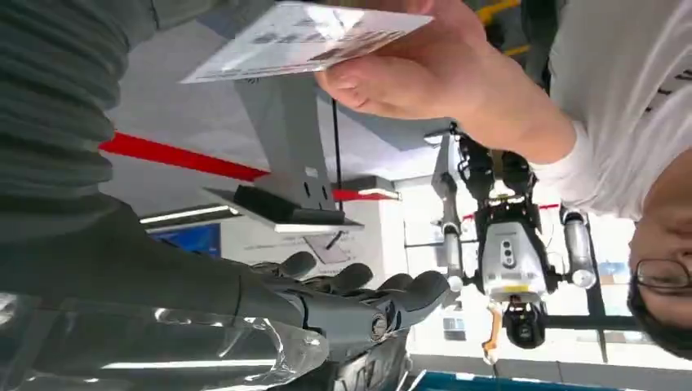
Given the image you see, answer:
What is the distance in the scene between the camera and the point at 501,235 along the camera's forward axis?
1726 mm

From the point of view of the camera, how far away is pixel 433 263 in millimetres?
5804

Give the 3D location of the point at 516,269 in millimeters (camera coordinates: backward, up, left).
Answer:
(-1651, -335, -800)

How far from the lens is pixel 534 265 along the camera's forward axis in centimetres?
163.2

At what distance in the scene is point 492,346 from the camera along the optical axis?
1.71 m

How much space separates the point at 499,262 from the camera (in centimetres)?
169.1

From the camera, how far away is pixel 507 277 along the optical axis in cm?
165.8

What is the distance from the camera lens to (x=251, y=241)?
20.576 feet

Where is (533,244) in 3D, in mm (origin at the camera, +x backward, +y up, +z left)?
(-1673, -223, -889)

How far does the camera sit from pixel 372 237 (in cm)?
541.7

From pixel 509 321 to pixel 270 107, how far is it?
1.55 metres

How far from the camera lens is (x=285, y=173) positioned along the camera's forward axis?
105.5cm

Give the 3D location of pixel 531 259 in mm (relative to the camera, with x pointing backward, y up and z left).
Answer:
(-1642, -288, -865)
